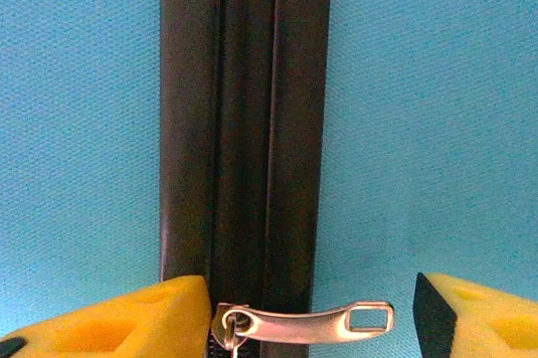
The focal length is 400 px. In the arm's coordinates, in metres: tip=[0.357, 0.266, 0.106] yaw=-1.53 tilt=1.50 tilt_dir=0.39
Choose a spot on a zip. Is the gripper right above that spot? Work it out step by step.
Zip: pixel (235, 324)
Spot straight below the gripper: (310, 293)
Gap right in the image ≈ -0.006 m
Gap up in the image ≈ -0.006 m
Image right, in the arm's axes = (cos(yaw), sin(yaw)) = (cos(-1.53), sin(-1.53)) = (0.041, -0.999)
Image up, in the arm's axes = (-sin(yaw), cos(yaw)) = (0.999, 0.041)
Move = gap right × image right + gap up × image up = -0.006 × (0.041, -0.999) + (-0.006) × (0.999, 0.041) = (-0.006, 0.006) m
Target = tip + move = (0.357, 0.266) + (-0.006, 0.006) = (0.351, 0.272) m
Length of the move = √((-0.006)² + 0.006²) = 0.008 m
Lined up (within 0.02 m)? 0.008 < 0.02, so yes
